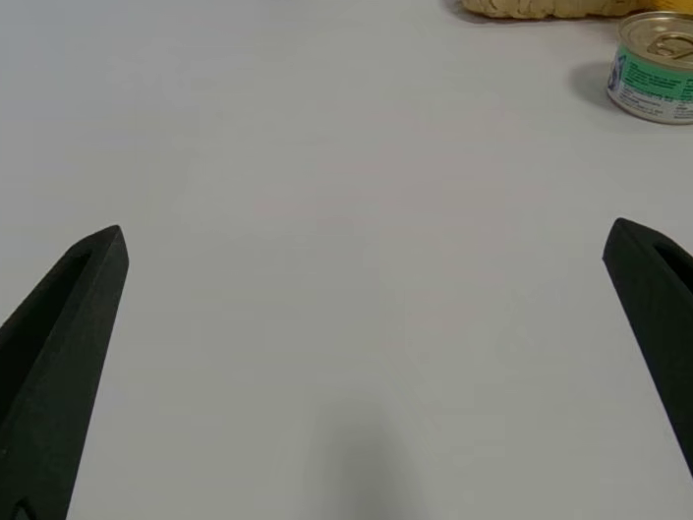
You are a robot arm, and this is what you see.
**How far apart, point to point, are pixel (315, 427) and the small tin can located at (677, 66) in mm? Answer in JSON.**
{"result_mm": 268}

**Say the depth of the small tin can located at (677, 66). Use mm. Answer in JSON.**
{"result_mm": 330}

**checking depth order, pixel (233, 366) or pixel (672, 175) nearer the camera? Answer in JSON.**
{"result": "pixel (233, 366)"}

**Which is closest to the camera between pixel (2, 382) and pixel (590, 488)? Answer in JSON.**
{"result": "pixel (2, 382)"}

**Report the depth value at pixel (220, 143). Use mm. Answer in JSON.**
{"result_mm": 338}

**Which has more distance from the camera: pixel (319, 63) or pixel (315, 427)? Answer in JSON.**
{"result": "pixel (319, 63)"}

